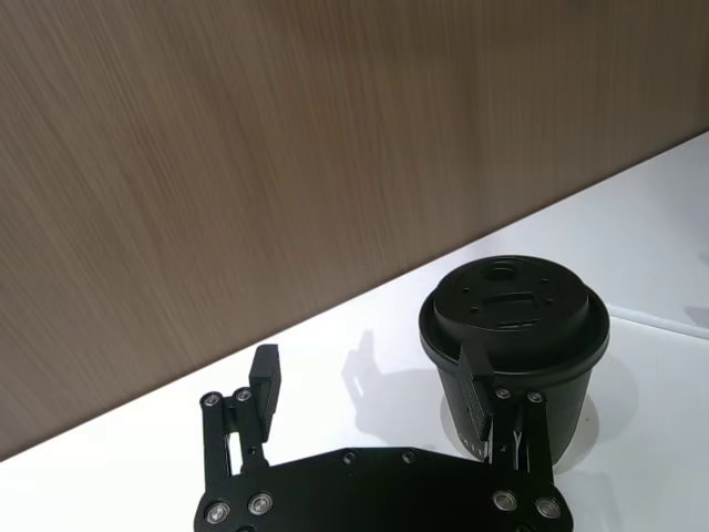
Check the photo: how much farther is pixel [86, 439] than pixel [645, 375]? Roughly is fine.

6 centimetres

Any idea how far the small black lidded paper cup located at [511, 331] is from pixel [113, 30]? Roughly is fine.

29 centimetres

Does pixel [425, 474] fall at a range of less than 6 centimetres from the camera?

nope

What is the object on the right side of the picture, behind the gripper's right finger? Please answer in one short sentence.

It is a black cup with a black lid.

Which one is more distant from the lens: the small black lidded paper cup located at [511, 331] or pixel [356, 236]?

pixel [356, 236]

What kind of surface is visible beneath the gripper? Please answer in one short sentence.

It is a smooth, white surface.

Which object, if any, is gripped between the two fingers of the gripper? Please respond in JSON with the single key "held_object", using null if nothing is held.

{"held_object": null}

